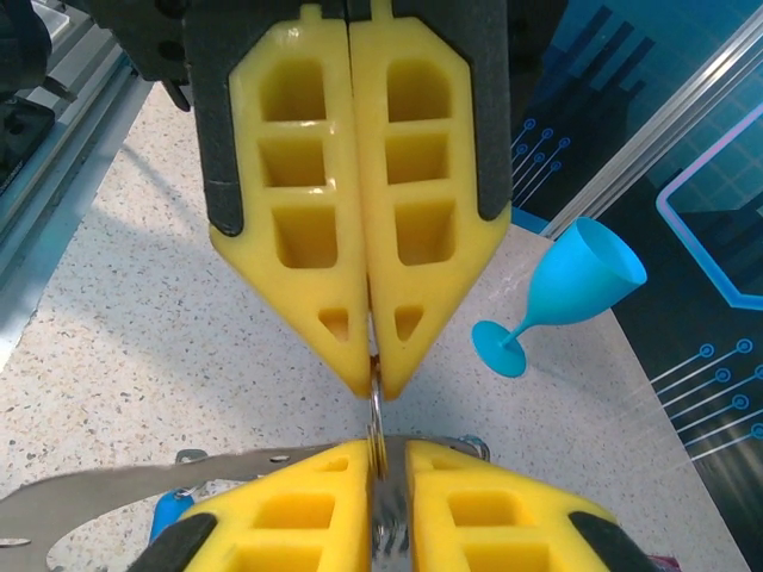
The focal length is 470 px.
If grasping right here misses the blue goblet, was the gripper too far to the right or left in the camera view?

Left.

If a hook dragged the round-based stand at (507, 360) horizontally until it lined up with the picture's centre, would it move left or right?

Left.

